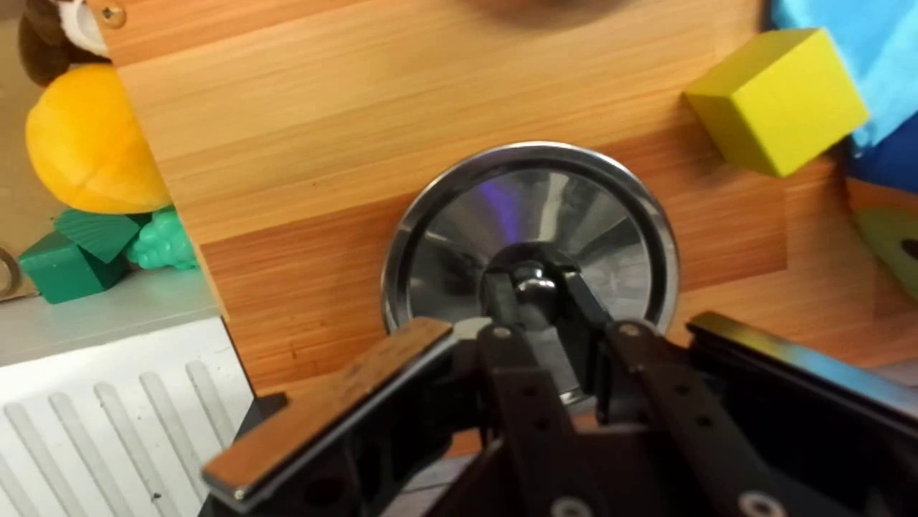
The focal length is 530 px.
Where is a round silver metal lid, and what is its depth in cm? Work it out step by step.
Location: (533, 191)
Endpoints: (394, 236), (672, 236)
Apparent size = 672 − 394 = 278 px
Actual size ≈ 9.1 cm
Depth = focal length × actual size ÷ apparent size = 530 × 9.1 ÷ 278 = 17.3 cm
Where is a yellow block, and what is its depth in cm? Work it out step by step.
Location: (776, 103)
Endpoints: (742, 47), (817, 155)
Apparent size = √((817 − 742)² + (155 − 47)²) = 131 px
Actual size ≈ 3.8 cm
Depth = focal length × actual size ÷ apparent size = 530 × 3.8 ÷ 131 = 15.4 cm
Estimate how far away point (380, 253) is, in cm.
17.9
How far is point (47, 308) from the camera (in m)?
0.25
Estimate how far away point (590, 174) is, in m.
0.17
